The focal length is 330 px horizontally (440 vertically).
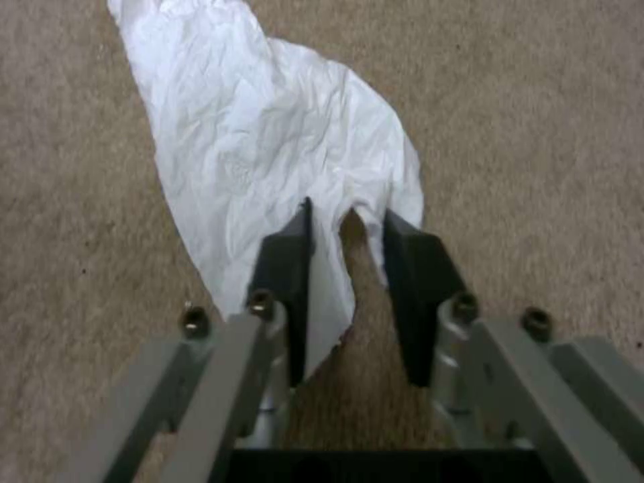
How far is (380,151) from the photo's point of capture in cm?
13.4

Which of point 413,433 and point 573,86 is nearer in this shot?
point 413,433

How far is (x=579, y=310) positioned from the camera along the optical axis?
13.1 centimetres

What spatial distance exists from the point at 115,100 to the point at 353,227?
12.3 cm

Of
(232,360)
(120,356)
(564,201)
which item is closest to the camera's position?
(232,360)

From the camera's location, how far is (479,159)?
0.153 m

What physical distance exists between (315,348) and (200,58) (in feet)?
0.332

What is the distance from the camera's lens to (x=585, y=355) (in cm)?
6.9

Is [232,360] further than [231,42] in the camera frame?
No

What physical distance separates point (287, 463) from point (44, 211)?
0.141 metres

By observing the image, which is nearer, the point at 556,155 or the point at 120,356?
the point at 120,356

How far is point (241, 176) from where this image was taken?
12.9 centimetres

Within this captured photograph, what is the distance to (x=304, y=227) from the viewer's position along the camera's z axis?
0.108 meters

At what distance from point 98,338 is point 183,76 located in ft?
0.273

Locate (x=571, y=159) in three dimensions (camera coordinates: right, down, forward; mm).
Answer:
(120, -30, 156)

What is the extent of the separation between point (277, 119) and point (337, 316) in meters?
0.063

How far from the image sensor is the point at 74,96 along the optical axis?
15.6 cm

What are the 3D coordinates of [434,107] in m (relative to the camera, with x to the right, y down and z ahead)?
(0.056, -0.050, 0.162)

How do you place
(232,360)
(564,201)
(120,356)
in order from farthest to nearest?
(564,201) → (120,356) → (232,360)

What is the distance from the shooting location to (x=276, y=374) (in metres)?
0.082

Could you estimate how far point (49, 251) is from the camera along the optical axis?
13.0cm

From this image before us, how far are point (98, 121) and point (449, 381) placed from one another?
0.167 m

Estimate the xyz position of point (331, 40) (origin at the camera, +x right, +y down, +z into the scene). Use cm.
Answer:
(0.5, -8.0, 17.3)
